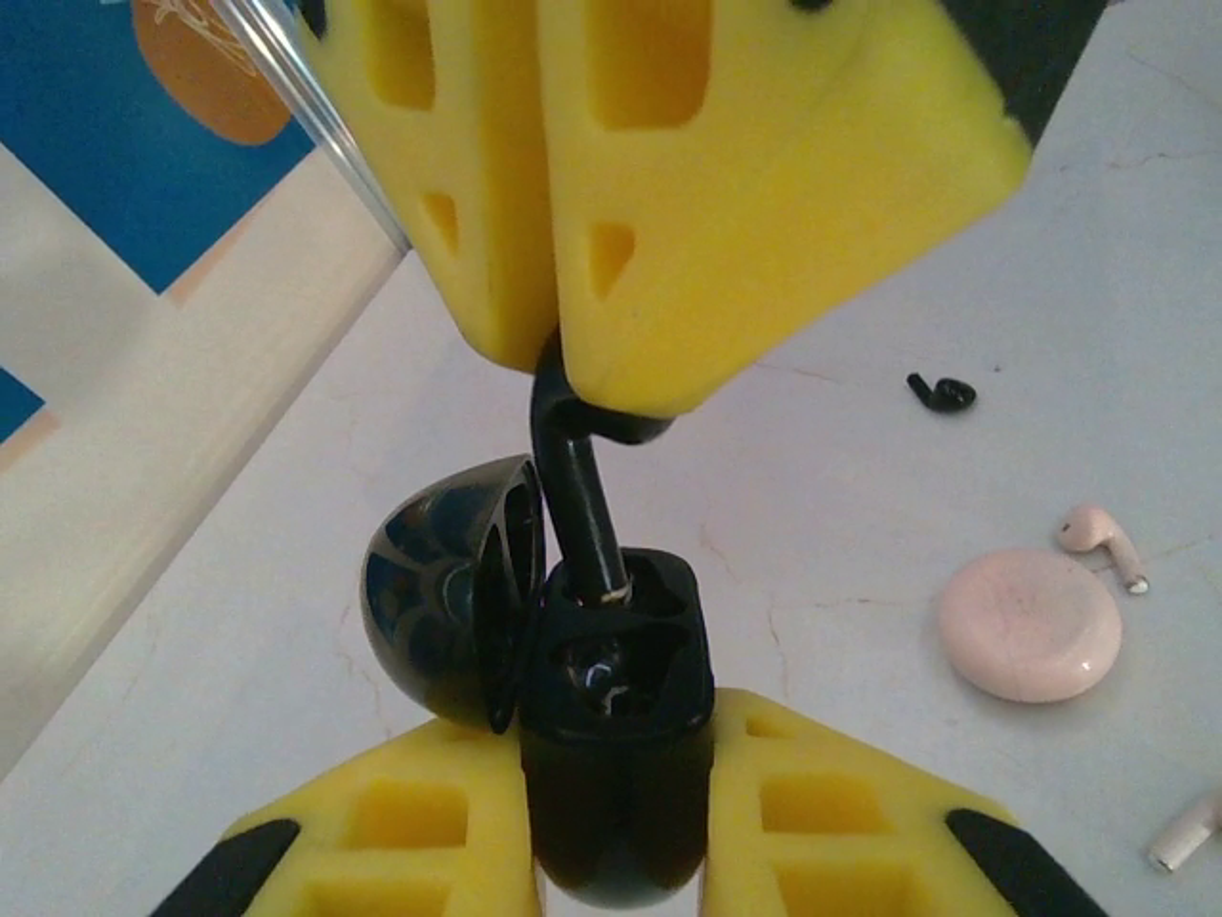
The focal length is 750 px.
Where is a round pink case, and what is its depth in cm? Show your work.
Pixel: (1030, 623)
Opposite edges: (1029, 549), (1029, 703)
Apparent size = 703 - 549 = 154 px
Actual size: about 4.7 cm
Depth = focal length * actual size / apparent size = 750 * 4.7 / 154 = 22.9 cm
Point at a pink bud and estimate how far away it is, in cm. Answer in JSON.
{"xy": [1104, 537], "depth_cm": 23.8}
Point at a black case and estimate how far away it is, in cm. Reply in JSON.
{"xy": [615, 669], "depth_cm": 7.9}
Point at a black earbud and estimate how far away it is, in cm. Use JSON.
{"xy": [577, 480], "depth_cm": 7.9}
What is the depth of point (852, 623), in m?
0.266
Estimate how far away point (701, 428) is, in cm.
37.7
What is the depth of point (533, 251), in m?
0.069
